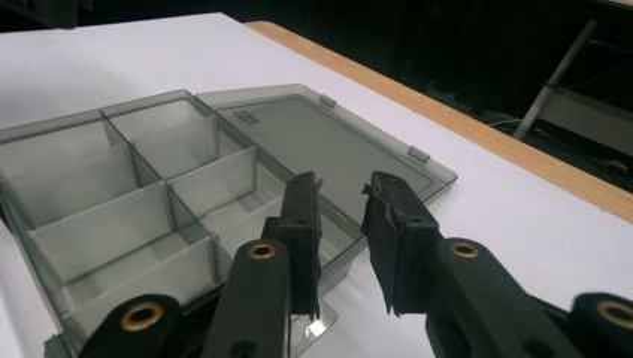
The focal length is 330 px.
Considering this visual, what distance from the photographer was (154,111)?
0.836 feet

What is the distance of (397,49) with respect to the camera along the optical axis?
58.02 inches

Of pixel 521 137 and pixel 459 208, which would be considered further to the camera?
pixel 521 137

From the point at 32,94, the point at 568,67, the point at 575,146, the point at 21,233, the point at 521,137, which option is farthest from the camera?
the point at 575,146

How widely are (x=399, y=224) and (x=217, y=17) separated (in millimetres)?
579

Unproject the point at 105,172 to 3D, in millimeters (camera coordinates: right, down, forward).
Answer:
(-133, -4, 204)

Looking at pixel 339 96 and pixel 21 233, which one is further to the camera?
pixel 339 96

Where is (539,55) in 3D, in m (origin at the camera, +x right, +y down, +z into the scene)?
(1.130, -0.622, 1.627)

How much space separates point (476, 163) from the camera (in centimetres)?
31.6

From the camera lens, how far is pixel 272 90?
1.187 feet

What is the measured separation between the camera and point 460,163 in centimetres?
31.3

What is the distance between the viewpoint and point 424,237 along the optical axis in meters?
0.073

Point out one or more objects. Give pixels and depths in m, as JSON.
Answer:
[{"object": "box wall", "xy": [96, 224], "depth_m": 0.165}, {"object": "lid", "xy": [329, 140], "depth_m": 0.309}]

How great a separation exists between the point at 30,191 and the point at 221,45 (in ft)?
1.110

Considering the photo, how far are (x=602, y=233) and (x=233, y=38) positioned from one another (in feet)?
1.611

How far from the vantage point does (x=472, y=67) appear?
183.1 centimetres

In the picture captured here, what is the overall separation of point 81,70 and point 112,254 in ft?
0.888

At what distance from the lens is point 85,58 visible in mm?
371
